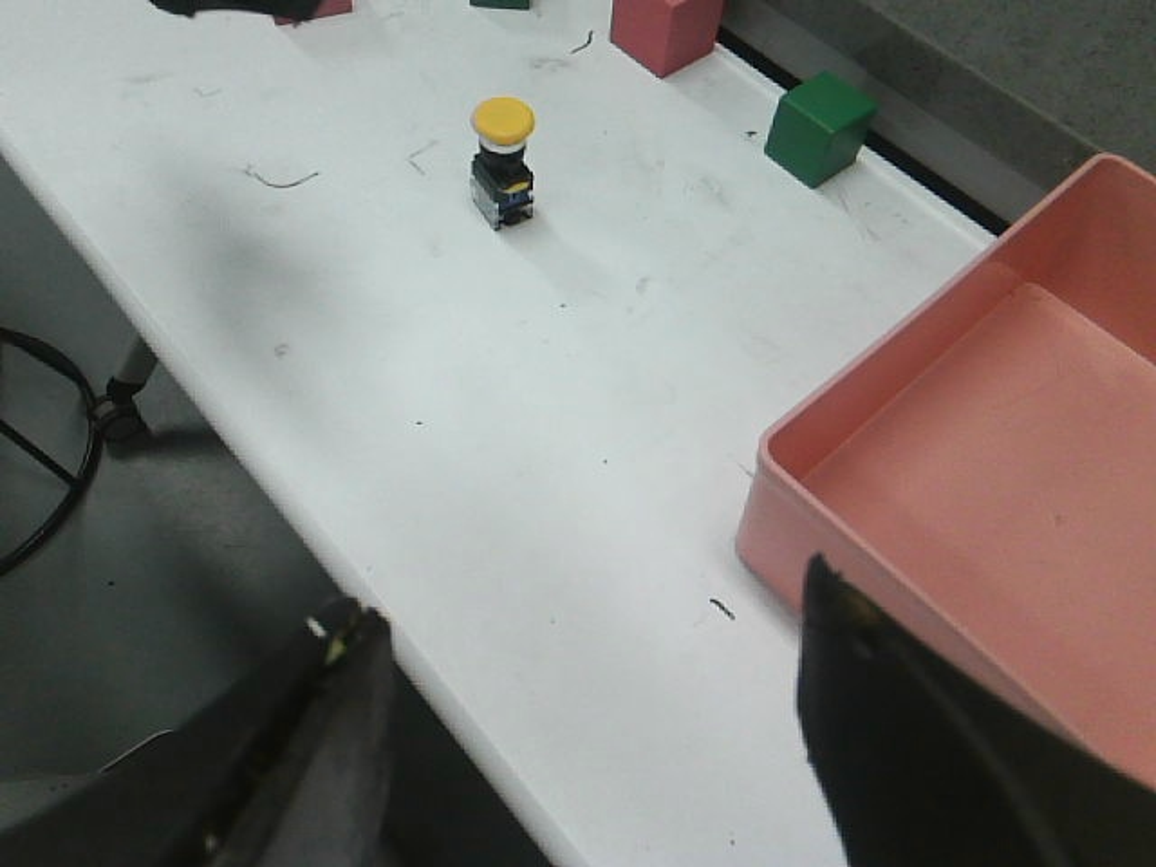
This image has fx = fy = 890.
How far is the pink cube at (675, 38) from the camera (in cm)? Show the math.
Actual size ~ 7.9 cm
Edge pixels: (611, 38), (714, 38)
Size in the image = 714 - 611 = 103 px
Distance from the camera = focal length * actual size / size in the image = 890 * 7.9 / 103 = 68.3 cm
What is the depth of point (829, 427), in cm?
45.5
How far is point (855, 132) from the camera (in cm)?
60.8
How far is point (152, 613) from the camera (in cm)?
122.7
